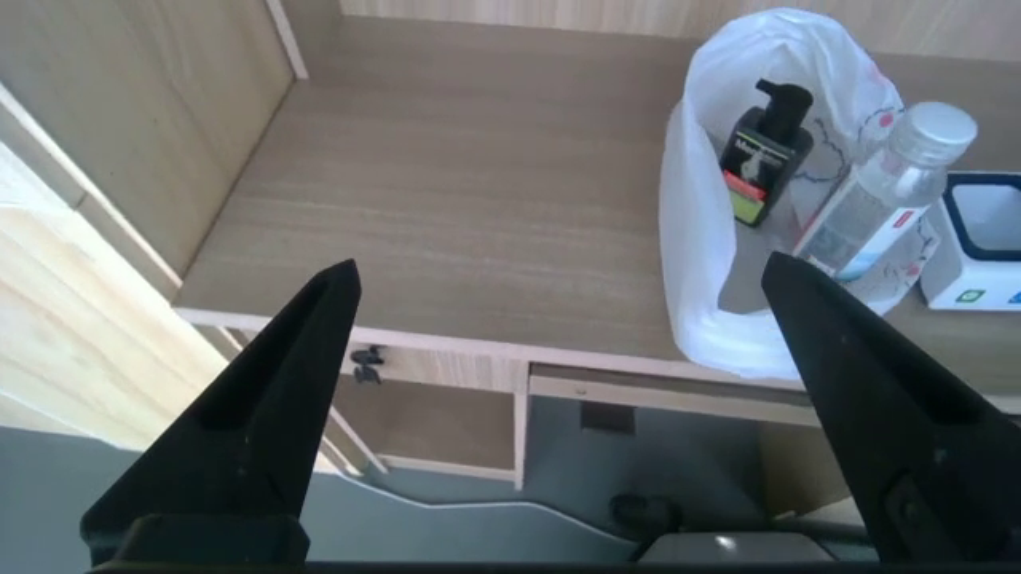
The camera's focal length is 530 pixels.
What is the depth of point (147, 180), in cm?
41.7
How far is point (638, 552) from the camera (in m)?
0.991
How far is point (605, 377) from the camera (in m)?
0.517
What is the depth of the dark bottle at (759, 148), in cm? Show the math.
Actual span ~ 5.9 cm
Edge pixels: (731, 134), (797, 167)
Span in the image = sqrt((797 - 731)**2 + (167 - 134)**2) = 74 px
Depth = focal length * actual span / span in the image = 530 * 5.9 / 74 = 42.3 cm
